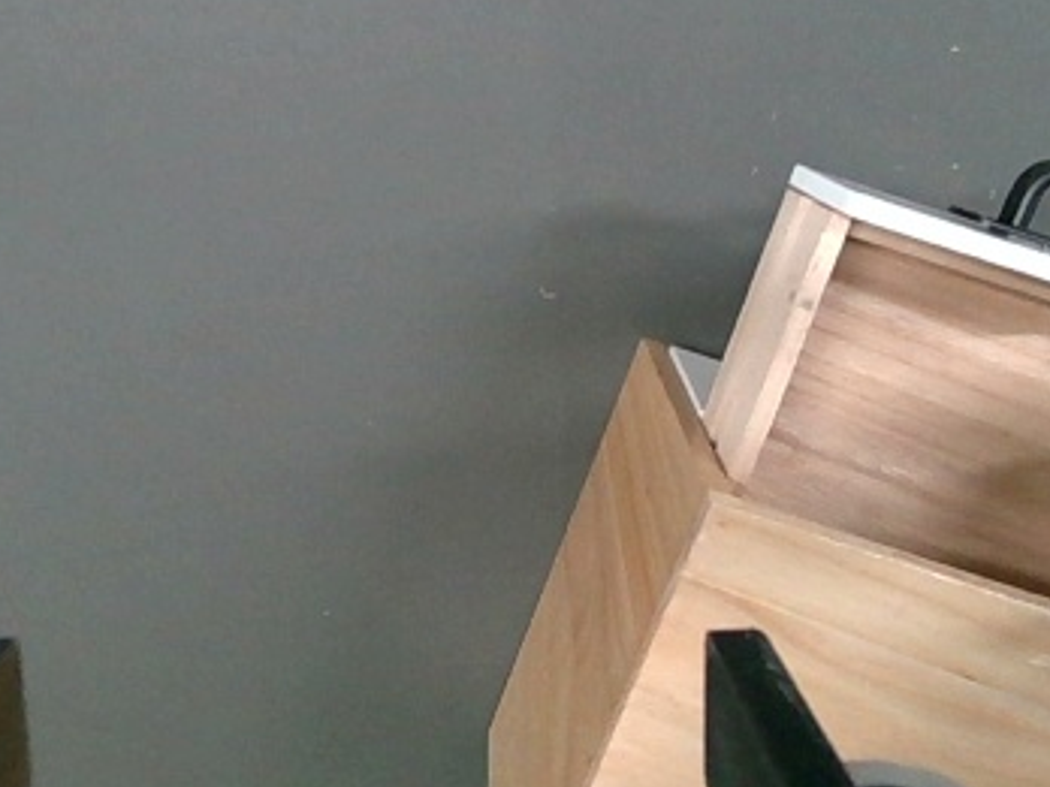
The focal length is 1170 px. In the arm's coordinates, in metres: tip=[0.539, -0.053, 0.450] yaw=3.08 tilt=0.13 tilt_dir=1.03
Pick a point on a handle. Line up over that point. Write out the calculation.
Handle: at (1048, 173)
Spot straight below the gripper: (475, 212)
Offset right in the picture ~ 0.236 m
Offset up in the picture ~ 0.034 m
Picture right, in the arm's axes = (cos(yaw), sin(yaw)) = (cos(3.08), sin(3.08)) = (-0.998, 0.062)
Picture up, in the arm's axes = (-sin(yaw), cos(yaw)) = (-0.062, -0.998)
Move = offset right * picture right + offset up * picture up = 0.236 * (-0.998, 0.062) + 0.034 * (-0.062, -0.998) = (-0.238, -0.019) m
New position = tip + move = (0.539, -0.053) + (-0.238, -0.019) = (0.301, -0.072) m
Length of the move = sqrt((-0.238)**2 + (-0.019)**2) = 0.239 m
Lined up to begin with (within 0.02 m)? 0.239 >= 0.02, so no
